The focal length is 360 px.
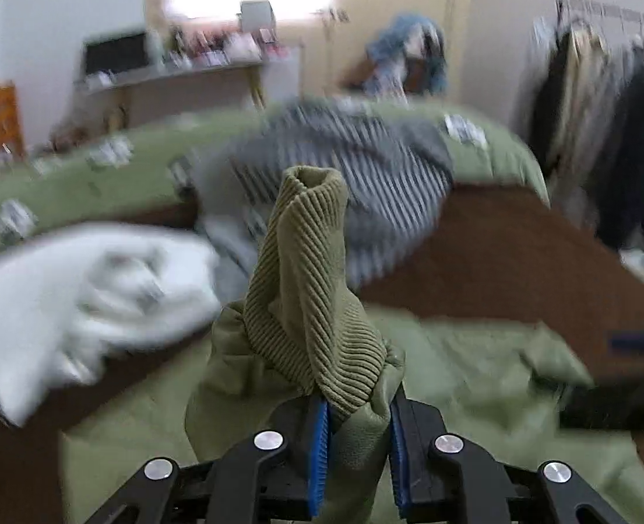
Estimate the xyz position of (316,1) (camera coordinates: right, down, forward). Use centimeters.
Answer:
(-6.9, -149.3, 165.5)

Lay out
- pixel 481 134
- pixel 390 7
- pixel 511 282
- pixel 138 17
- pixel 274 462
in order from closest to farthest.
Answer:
pixel 274 462 < pixel 511 282 < pixel 481 134 < pixel 138 17 < pixel 390 7

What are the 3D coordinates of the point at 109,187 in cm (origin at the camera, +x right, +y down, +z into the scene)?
(-38.6, -14.0, 55.5)

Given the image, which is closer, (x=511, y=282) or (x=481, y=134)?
(x=511, y=282)

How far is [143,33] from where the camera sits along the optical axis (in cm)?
147.5

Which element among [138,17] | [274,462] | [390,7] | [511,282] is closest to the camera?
[274,462]

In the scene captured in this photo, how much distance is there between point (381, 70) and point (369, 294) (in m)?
1.63

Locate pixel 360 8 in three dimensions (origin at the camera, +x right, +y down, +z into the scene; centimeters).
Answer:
(19.0, -151.8, 173.8)

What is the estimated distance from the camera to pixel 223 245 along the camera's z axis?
0.49 meters

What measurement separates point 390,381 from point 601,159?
1273mm

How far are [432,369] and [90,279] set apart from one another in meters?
0.41

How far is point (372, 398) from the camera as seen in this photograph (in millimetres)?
96

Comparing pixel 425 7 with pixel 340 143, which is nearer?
pixel 340 143

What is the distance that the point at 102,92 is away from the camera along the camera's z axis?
4.802ft

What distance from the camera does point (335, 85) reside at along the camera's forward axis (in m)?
2.01

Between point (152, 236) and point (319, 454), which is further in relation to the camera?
point (152, 236)

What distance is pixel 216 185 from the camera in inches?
22.08

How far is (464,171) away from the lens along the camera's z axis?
0.74 m

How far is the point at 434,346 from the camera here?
37.6cm

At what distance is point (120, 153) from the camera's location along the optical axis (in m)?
0.61

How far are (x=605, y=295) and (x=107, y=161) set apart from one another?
0.94 meters

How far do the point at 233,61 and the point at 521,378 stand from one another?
162.4 centimetres

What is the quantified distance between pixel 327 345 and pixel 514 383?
0.31 m
